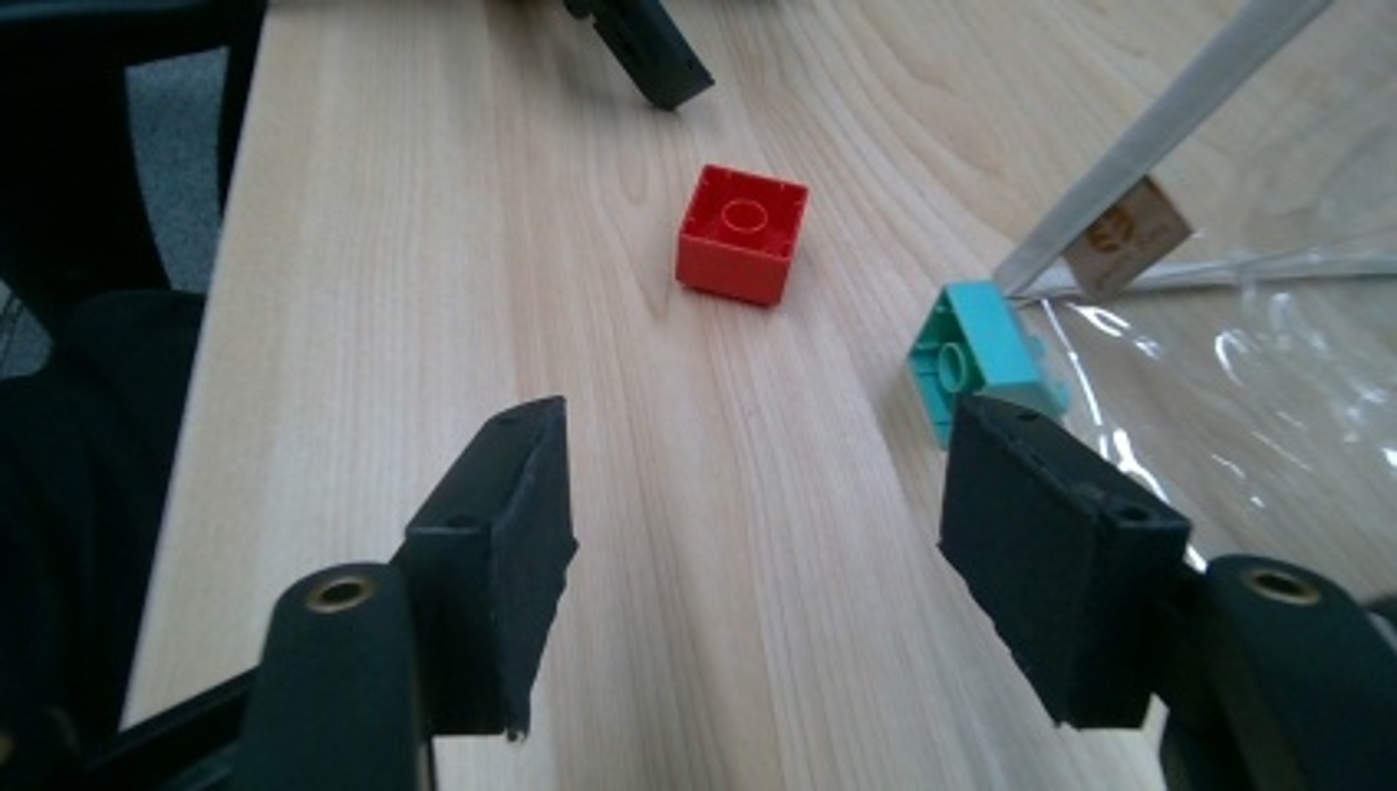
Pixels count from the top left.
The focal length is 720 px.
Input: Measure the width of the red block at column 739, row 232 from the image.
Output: around 31 mm
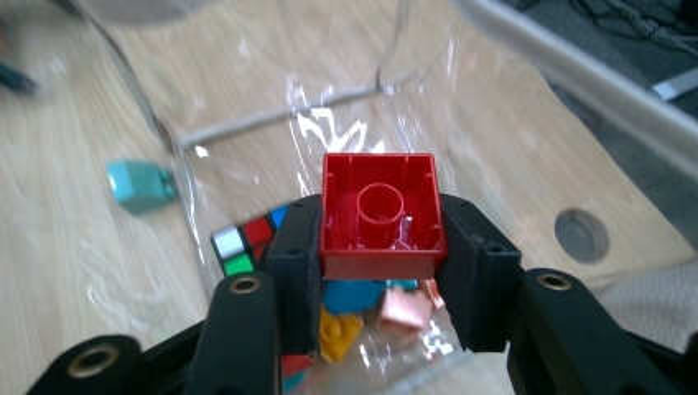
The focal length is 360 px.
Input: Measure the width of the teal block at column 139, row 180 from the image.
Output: around 41 mm
